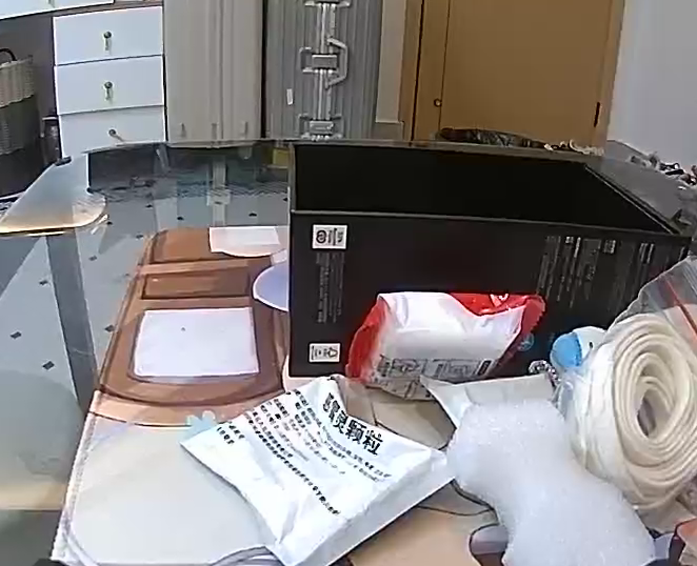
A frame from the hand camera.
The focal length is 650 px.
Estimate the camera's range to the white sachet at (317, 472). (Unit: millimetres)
Roughly 210 mm.
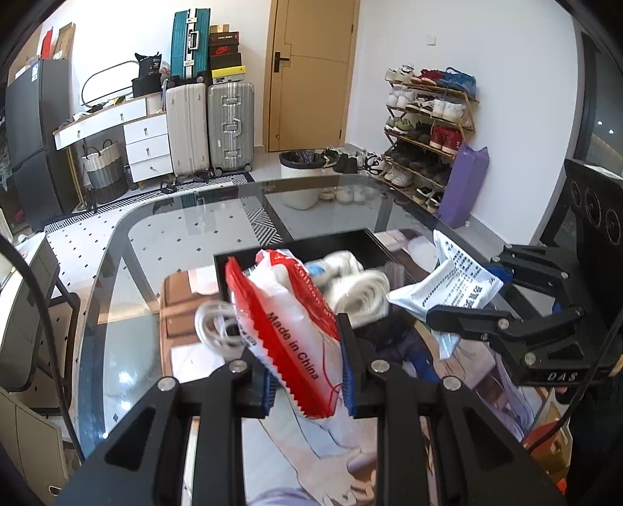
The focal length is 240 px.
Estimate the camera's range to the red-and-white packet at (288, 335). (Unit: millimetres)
Roughly 76 mm.
